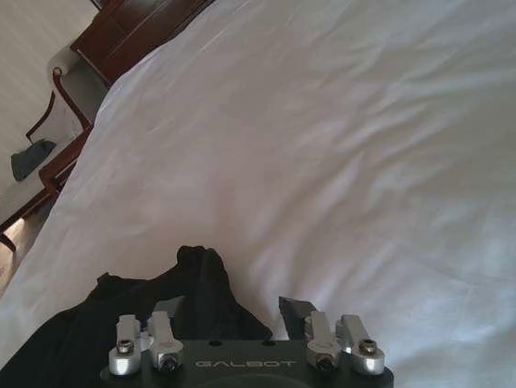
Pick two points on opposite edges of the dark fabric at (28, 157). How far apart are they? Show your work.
Physical span: about 44.1 cm
Edges: (12, 172), (47, 141)
Span in the image = sqrt((47 - 12)^2 + (172 - 141)^2) = 47 px
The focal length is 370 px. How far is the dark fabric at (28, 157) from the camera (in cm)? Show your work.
Distance from the camera = focal length * physical span / span in the image = 370 * 44.1 / 47 = 347.2 cm
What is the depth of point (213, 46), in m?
0.784
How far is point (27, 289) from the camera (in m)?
0.580
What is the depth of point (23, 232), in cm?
377.7
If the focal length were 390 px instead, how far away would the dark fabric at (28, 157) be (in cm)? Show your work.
Distance from the camera = focal length * physical span / span in the image = 390 * 44.1 / 47 = 365.9 cm
